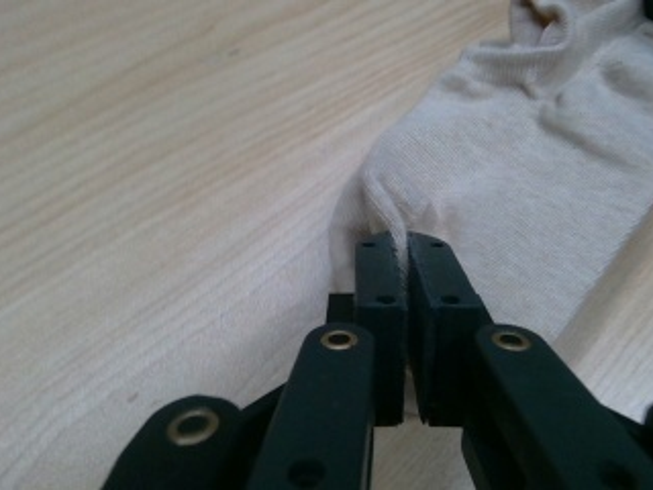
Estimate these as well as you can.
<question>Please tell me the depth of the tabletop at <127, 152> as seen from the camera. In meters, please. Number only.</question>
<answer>0.169</answer>
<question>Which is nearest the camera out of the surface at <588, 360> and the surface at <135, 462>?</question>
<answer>surface at <135, 462></answer>
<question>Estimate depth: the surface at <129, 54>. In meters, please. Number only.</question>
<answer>0.198</answer>
